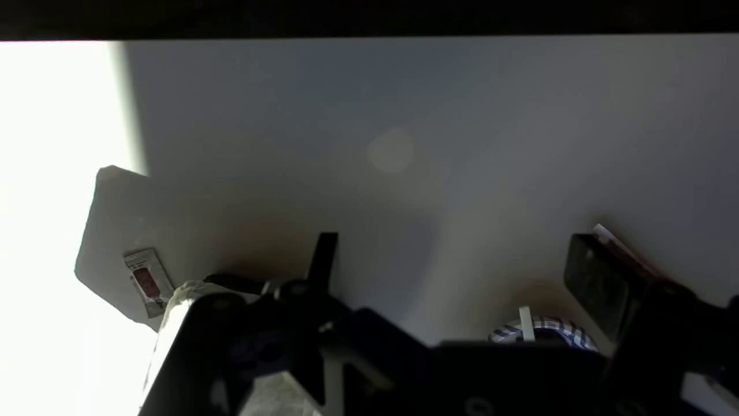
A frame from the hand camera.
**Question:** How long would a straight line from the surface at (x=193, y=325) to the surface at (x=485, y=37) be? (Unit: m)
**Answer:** About 0.368 m apart.

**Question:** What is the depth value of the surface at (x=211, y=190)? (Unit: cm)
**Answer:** The camera is 42.8 cm from the surface at (x=211, y=190).

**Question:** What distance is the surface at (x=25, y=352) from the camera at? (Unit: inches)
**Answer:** It's 19.2 in away.

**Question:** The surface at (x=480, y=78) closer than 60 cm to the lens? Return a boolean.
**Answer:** True

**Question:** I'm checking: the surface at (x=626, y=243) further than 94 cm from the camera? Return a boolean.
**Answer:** False

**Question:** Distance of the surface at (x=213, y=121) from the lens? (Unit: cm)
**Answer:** The surface at (x=213, y=121) sits about 40.6 cm away.

